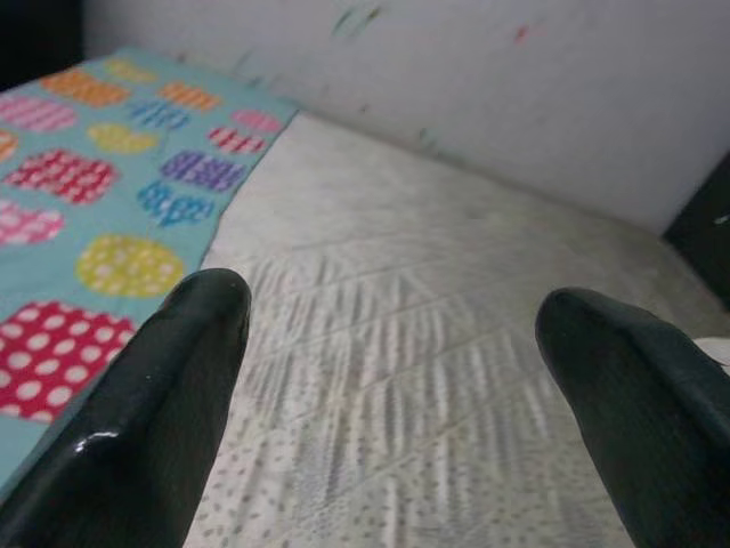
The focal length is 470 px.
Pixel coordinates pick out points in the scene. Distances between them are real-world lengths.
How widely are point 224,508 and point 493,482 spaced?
0.30 m

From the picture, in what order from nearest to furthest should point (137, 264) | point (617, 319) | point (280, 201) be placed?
1. point (617, 319)
2. point (137, 264)
3. point (280, 201)

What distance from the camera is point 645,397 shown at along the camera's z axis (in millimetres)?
70

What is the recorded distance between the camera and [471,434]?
1.920ft

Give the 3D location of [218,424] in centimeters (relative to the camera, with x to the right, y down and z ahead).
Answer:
(-2.8, 2.8, 8.5)

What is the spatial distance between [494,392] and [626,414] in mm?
621

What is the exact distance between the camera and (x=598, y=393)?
8.2 centimetres

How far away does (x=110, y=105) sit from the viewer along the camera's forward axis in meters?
0.96

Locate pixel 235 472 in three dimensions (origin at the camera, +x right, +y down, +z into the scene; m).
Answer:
(-0.133, 0.195, 0.454)

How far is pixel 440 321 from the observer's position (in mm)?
755

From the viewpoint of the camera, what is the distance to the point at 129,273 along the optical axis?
24.25 inches

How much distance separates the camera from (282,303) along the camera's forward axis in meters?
0.67

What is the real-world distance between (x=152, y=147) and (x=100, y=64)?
391 mm

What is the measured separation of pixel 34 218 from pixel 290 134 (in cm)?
66.0

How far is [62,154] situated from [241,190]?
295 mm

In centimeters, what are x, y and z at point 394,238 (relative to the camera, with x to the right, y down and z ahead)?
(4.7, -7.0, 92.4)

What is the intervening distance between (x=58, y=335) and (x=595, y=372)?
0.58 metres

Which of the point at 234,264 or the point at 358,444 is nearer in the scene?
the point at 358,444

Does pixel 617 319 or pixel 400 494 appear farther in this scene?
pixel 400 494

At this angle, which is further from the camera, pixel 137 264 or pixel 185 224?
pixel 185 224

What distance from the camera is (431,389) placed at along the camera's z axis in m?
0.62

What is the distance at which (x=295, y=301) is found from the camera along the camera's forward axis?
67.9 cm

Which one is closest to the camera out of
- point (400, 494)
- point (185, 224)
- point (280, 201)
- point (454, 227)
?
point (400, 494)
